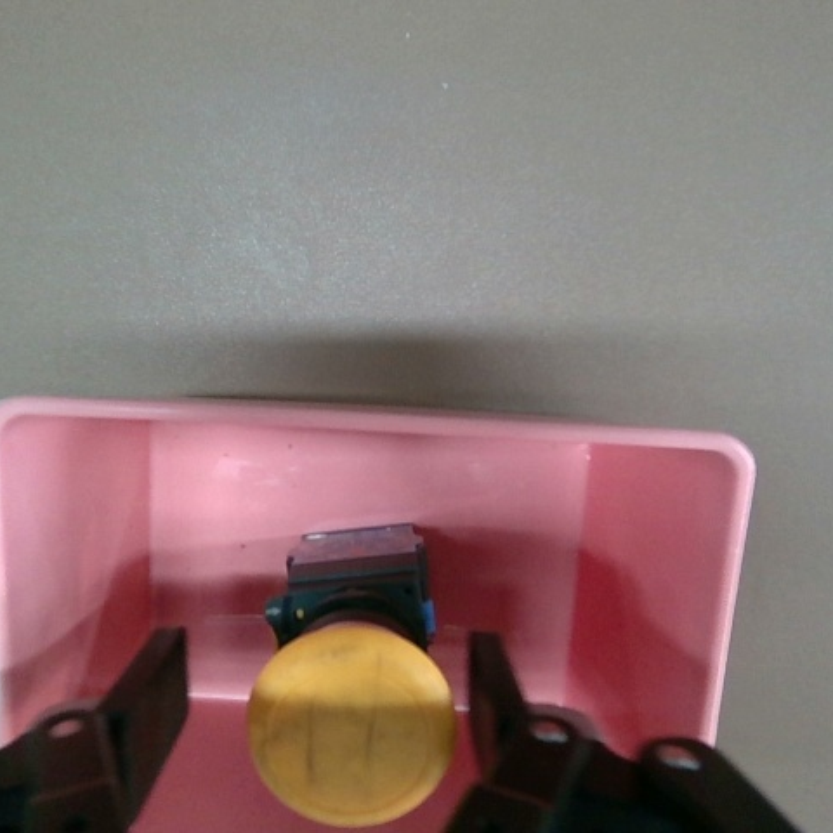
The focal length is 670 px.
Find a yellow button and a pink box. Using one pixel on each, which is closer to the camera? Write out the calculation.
Yellow button: pixel (349, 707), depth ≈ 12.2 cm
Pink box: pixel (585, 542), depth ≈ 19.8 cm
Compare the depths: 12.2 < 19.8
Closer: yellow button
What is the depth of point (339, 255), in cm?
19.1
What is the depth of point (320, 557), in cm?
17.5
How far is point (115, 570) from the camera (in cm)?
17.5
